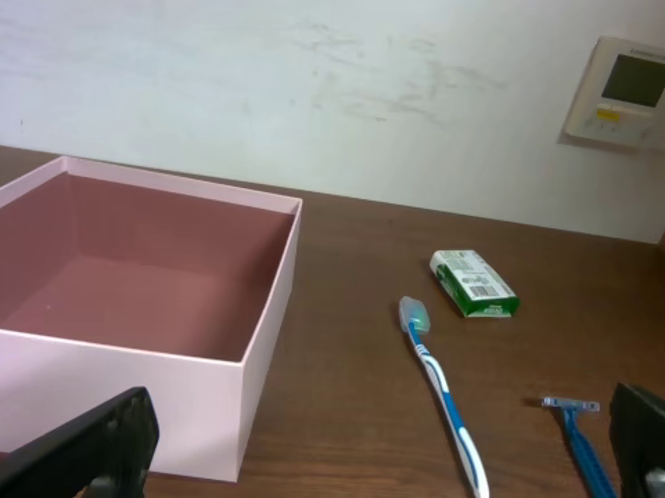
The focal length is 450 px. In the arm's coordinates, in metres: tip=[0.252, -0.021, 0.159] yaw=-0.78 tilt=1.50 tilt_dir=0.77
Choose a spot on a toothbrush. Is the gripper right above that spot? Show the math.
Toothbrush: pixel (413, 313)
Spot straight below the gripper: below the image
Gap right in the image ≈ 0.067 m
Gap up in the image ≈ 0.253 m
Image right, in the arm's axes = (cos(yaw), sin(yaw)) = (cos(-0.78), sin(-0.78)) = (0.711, -0.703)
Image up, in the arm's axes = (-sin(yaw), cos(yaw)) = (0.703, 0.711)
Move = gap right × image right + gap up × image up = 0.067 × (0.711, -0.703) + 0.253 × (0.703, 0.711) = (0.225, 0.133) m
Goal = tip + move = (0.252, -0.021) + (0.225, 0.133) = (0.477, 0.112) m
Distance to move = √(0.225² + 0.133²) = 0.261 m
Lined up (within 0.02 m)? 0.261 ≥ 0.02, so no
